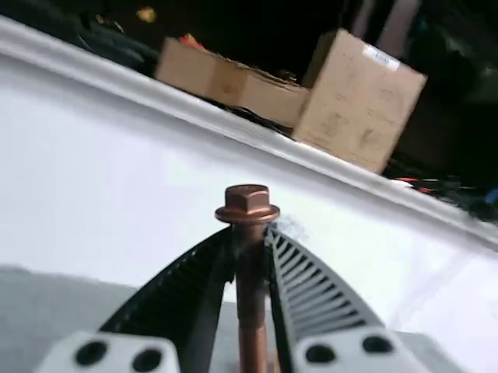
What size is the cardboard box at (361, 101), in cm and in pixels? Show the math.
Physical size ~ 17.3 cm
Endpoints: (337, 156), (383, 52)
Size in the image = sqrt((383 - 337)**2 + (156 - 52)**2) = 114 px
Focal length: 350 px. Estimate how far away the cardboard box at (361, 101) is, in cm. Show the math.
Distance from the camera = focal length * physical size / size in the image = 350 * 17.3 / 114 = 53.1 cm
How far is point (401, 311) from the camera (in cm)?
69.8
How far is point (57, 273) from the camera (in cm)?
43.2
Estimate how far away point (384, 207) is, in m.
0.62
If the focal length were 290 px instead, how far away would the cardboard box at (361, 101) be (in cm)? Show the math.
Distance from the camera = focal length * physical size / size in the image = 290 * 17.3 / 114 = 44.0 cm
